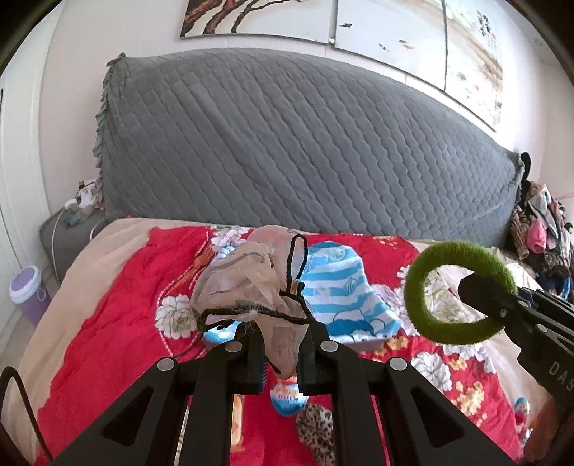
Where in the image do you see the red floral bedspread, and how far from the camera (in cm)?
(108, 323), 28.5 cm

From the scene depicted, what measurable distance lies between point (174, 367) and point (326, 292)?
0.412 meters

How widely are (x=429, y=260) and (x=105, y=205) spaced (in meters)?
0.901

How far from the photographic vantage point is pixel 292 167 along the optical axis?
0.640 metres

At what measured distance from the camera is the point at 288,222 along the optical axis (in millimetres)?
706

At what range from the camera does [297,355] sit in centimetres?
8.5

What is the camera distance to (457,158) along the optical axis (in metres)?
0.663

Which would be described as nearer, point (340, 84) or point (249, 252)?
point (249, 252)

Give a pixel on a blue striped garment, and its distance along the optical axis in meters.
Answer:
[337,290], 0.457 meters

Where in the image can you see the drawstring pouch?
[248, 287]

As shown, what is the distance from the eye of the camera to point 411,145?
630 millimetres

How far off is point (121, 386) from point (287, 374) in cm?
30.3

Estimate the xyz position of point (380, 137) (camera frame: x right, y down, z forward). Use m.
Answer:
(0.316, -0.355, 0.615)

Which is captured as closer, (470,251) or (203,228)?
(470,251)

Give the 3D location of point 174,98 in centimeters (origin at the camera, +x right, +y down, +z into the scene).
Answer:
(-33.2, -44.8, 50.4)

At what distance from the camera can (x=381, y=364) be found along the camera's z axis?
0.233 feet

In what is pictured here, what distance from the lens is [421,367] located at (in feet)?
0.946

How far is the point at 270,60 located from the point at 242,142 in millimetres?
292

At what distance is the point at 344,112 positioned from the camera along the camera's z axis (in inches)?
22.79

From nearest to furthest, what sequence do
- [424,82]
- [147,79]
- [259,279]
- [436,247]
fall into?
[259,279]
[436,247]
[147,79]
[424,82]
